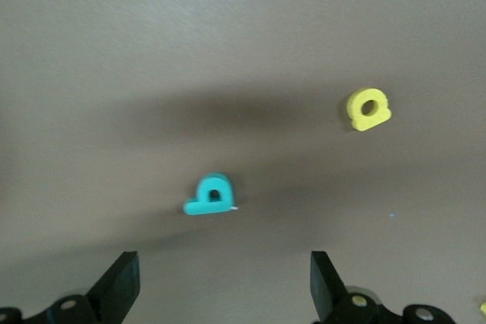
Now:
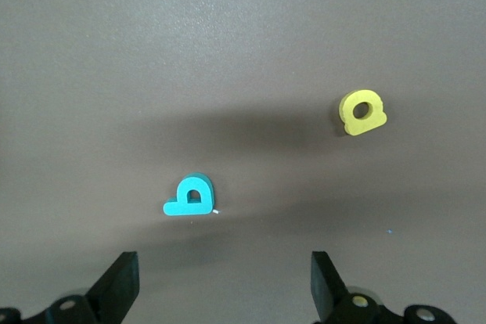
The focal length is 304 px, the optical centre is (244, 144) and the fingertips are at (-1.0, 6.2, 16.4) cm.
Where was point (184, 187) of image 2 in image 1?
[204, 187]
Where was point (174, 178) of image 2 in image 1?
[193, 178]
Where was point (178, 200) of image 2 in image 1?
[199, 200]
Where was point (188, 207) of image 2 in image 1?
[208, 205]
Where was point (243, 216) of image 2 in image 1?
[260, 210]
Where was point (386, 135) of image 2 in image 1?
[390, 128]
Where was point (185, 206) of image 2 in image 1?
[205, 205]
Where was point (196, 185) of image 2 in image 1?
[216, 184]
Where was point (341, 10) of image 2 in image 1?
[348, 13]
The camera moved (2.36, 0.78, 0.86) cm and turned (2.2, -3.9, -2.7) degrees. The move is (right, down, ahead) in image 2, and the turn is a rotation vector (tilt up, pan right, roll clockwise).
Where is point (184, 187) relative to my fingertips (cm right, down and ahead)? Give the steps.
Same point in image 1: (204, 187)
Lens distortion: small
With the camera's turn undone = (204, 187) rotated by (-2.2, 3.9, 2.7) degrees = (222, 197)
Disparity in x = 222 - 184 = 38 px
Pixels from centre = 222 - 244 = -22 px
Depth = (focal length * move right - pixels from centre * move ahead) / disparity = (304 * 2.36 - (-22) * 0.86) / 38 = (717.44 - (-18.92)) / 38 = 736.36 / 38 = 19.4 cm
Right of the camera = (x - centre x) * depth / focal length = (184 - 244) * 19.4 / 304 = -3.8 cm
Down from the camera = (y - centre y) * depth / focal length = (187 - 144) * 19.4 / 304 = 2.7 cm
Offset = (right, down, depth) - fingertips = (-3.8, 2.7, 19.4) - (-1.0, 6.2, 16.4) = (-2.8, -3.5, 3.0) cm
Between the fingers? no
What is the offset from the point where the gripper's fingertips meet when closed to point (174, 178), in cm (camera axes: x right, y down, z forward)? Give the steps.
Same point in image 1: (193, 178)
Lens distortion: small
With the camera's turn undone = (193, 178) rotated by (-2.2, 3.9, 2.7) degrees = (212, 188)
Disparity in x = 212 - 174 = 38 px
Pixels from centre = 212 - 244 = -32 px
Depth = (focal length * move right - pixels from centre * move ahead) / disparity = (304 * 2.36 - (-32) * 0.86) / 38 = (717.44 - (-27.52)) / 38 = 744.96 / 38 = 19.6 cm
Right of the camera = (x - centre x) * depth / focal length = (174 - 244) * 19.6 / 304 = -4.5 cm
Down from the camera = (y - centre y) * depth / focal length = (178 - 144) * 19.6 / 304 = 2.2 cm
Offset = (right, down, depth) - fingertips = (-4.5, 2.2, 19.6) - (-1.0, 6.2, 16.4) = (-3.5, -4.0, 3.2) cm
Between the fingers? no
